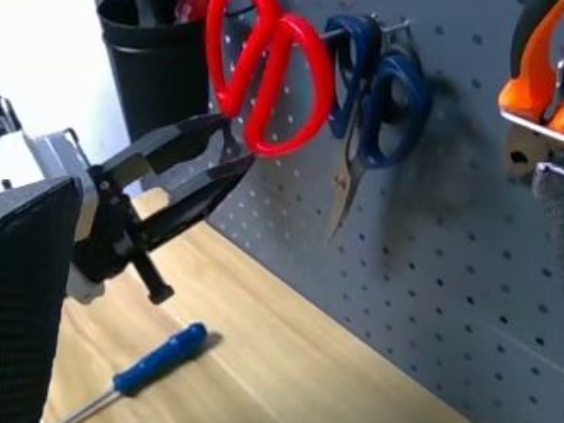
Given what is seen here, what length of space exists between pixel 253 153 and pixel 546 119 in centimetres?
17.4

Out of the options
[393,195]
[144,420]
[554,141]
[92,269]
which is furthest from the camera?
[144,420]

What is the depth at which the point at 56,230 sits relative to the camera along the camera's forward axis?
0.297 ft

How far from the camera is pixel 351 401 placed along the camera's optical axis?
509 mm

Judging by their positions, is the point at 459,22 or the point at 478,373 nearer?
the point at 459,22

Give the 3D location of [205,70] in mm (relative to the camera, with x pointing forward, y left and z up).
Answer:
(457, 54, 100)

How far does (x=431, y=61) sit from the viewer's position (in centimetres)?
35.0

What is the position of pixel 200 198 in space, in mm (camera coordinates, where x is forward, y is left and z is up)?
(376, 47, 8)

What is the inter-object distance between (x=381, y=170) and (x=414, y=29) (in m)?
0.108

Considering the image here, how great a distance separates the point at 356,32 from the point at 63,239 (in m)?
0.283

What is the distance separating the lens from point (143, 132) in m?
0.490

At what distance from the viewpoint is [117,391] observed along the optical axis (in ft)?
1.788

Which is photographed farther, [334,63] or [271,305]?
[271,305]

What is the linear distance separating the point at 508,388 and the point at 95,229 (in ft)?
0.909

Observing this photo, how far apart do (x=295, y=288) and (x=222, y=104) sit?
0.890ft

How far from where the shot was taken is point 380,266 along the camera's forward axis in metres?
0.487

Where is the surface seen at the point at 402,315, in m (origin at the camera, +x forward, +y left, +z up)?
(0.493, -0.086, -0.074)

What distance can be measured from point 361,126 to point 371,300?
0.604 ft

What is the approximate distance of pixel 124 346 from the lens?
1.937ft

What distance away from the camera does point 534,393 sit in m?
0.417

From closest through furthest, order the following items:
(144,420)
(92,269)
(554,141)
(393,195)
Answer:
(554,141) < (92,269) < (393,195) < (144,420)

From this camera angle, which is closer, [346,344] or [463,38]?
[463,38]

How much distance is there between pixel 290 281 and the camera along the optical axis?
62.1 centimetres
